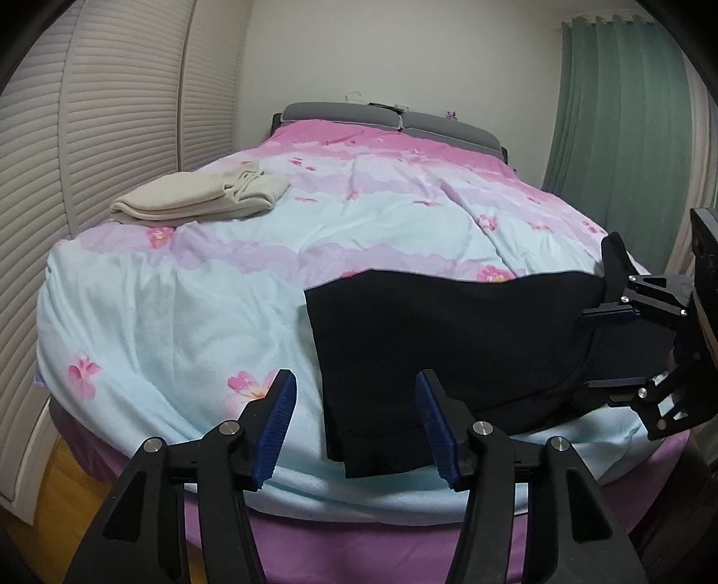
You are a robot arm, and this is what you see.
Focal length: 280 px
Seen from the camera, the point at (x=410, y=358) lies at a depth of 21.4 centimetres.
The point at (x=529, y=238) appears at a camera distance of 47.8 centimetres.
The distance between the lens and the point at (x=135, y=348) is 21.7 centimetres.
The straight-line distance between the point at (x=135, y=348) and the point at (x=464, y=114) is 262.2 centimetres.
From the viewpoint of this photo, the point at (x=467, y=475) is 6.0 centimetres away.
The actual distance between the point at (x=312, y=303) and the point at (x=471, y=473) is close to 21.7 centimetres.
In the real scene, the point at (x=410, y=358) and the point at (x=467, y=475) are separated by 15.4 centimetres, point to point.
